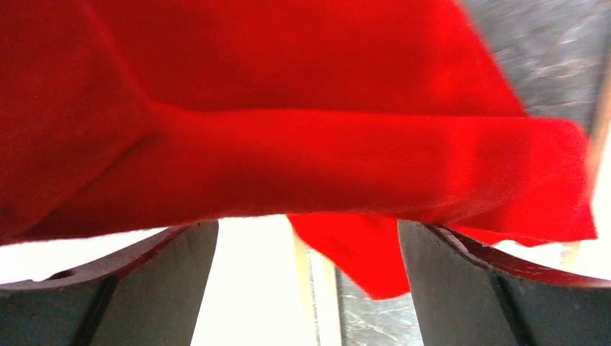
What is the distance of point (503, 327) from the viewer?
0.067 m

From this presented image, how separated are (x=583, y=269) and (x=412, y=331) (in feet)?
0.382

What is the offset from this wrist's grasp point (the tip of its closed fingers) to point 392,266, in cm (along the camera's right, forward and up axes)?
(4.4, 1.0, -2.9)

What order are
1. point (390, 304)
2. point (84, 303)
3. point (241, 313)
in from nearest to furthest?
point (84, 303) < point (390, 304) < point (241, 313)

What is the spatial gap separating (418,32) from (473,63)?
0.029m

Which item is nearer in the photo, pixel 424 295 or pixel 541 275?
pixel 541 275

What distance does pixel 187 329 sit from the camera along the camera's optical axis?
0.362 ft

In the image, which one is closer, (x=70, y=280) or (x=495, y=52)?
(x=70, y=280)

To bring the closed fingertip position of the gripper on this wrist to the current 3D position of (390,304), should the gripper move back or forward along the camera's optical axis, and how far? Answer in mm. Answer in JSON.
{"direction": "forward", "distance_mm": 79}

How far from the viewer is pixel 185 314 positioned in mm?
108

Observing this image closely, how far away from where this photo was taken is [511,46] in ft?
0.466

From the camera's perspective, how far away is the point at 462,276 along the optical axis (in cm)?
8.5

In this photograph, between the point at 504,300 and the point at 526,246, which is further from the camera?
the point at 526,246

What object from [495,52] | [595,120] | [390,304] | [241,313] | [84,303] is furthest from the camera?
[241,313]

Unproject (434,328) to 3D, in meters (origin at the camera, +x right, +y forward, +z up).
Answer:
(0.042, 0.105, -0.053)

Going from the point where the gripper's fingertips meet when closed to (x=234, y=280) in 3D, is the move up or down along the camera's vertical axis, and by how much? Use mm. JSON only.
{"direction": "down", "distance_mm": 96}

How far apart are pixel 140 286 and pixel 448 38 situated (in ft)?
0.514

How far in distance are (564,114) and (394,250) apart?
96 mm

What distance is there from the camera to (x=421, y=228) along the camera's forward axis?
0.381ft

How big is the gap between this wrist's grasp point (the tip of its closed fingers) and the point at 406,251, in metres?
0.048

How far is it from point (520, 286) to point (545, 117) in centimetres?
11.1

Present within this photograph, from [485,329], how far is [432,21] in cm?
13.0

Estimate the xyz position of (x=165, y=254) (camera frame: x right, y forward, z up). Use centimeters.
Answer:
(-4.4, 9.3, -2.4)

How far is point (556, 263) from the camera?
0.145 meters

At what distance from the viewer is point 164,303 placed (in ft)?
0.305

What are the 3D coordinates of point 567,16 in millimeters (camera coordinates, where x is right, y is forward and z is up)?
(104, 125, 64)

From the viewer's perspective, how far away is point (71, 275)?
0.070m
